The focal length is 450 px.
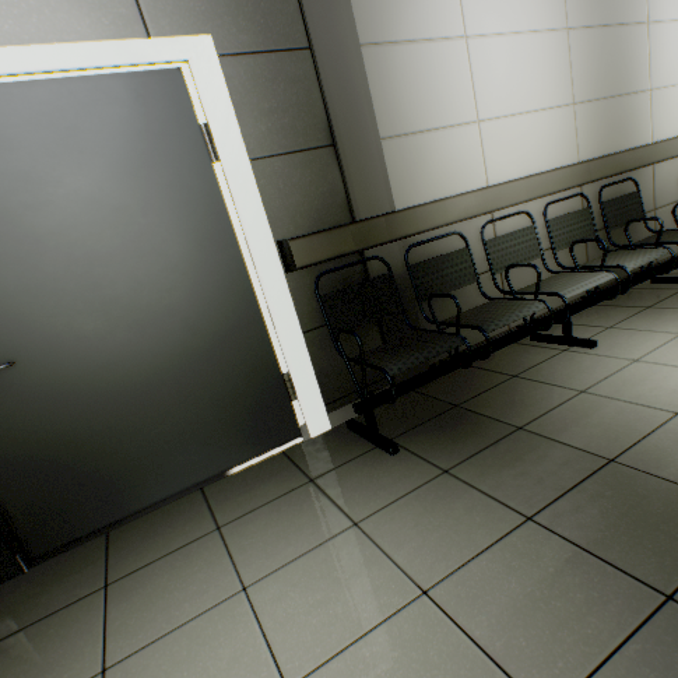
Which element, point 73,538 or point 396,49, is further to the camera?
point 396,49

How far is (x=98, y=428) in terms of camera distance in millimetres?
2314

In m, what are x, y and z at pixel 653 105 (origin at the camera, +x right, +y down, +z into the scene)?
(2.77, -2.03, 3.93)

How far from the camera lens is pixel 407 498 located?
6.32ft

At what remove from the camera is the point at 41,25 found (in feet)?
6.94

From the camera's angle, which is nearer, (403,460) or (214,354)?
(403,460)

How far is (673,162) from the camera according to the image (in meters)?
4.15

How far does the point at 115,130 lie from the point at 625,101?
3896 mm

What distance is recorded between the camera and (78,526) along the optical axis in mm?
2312

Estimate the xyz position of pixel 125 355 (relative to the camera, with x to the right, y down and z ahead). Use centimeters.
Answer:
(-107, 10, 234)

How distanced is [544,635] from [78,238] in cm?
244

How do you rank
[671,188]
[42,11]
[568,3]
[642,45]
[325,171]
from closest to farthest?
[42,11], [325,171], [568,3], [642,45], [671,188]

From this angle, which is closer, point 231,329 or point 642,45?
point 231,329

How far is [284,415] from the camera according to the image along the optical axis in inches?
107

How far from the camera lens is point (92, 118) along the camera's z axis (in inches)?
86.7

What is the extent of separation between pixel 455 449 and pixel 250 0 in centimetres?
250

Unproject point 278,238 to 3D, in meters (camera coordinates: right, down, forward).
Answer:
(-0.33, -0.56, 2.63)

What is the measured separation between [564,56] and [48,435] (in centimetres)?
418

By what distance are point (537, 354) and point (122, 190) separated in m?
2.71

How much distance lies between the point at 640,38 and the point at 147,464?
16.1 feet

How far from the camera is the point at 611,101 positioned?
3.69 meters

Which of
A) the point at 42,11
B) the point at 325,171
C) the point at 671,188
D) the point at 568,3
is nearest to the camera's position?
the point at 42,11

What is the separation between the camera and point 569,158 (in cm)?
356
